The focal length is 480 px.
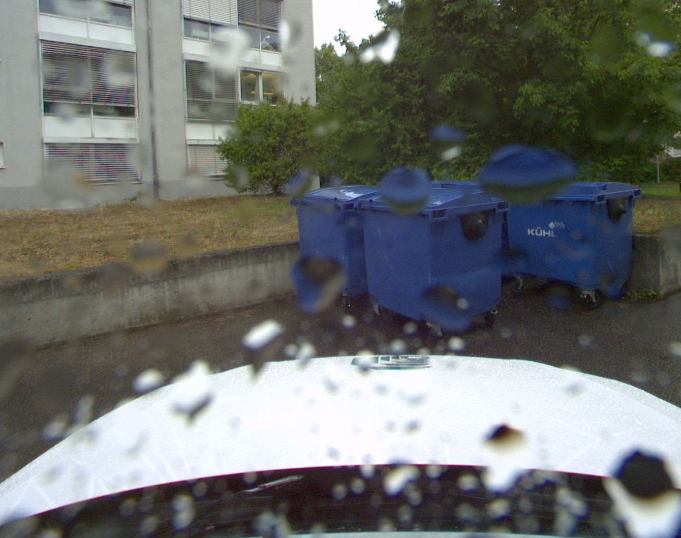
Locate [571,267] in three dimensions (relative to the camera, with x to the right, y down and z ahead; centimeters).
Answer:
(245, 0, 492)

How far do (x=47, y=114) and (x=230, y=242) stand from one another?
39.4 feet

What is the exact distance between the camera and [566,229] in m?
4.87

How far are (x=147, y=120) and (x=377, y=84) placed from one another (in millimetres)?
10628

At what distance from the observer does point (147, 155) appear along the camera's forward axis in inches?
660

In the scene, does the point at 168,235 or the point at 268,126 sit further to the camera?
the point at 268,126

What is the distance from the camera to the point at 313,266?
19.1ft

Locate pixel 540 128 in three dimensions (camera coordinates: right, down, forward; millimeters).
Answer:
(4892, -3328, 10841)

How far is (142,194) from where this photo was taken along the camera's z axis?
15882 millimetres

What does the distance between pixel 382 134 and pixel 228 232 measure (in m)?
3.90

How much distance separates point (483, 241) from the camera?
4.31 metres

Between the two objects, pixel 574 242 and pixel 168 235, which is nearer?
pixel 574 242

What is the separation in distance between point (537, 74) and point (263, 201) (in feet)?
26.8

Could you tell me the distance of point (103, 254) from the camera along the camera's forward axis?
613cm

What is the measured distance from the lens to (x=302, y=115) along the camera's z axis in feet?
46.2

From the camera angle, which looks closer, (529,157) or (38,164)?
(529,157)

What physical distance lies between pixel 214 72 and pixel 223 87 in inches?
25.0

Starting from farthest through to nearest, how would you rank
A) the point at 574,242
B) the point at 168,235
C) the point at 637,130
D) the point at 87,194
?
the point at 87,194 > the point at 637,130 > the point at 168,235 > the point at 574,242

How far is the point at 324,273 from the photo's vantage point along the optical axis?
5547mm

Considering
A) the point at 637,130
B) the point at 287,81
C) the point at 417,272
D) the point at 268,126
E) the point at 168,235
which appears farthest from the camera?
the point at 287,81

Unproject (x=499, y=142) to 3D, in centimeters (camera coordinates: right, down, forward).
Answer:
(354, -271, 999)

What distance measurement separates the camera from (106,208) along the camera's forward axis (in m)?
13.5

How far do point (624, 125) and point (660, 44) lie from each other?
2512 mm
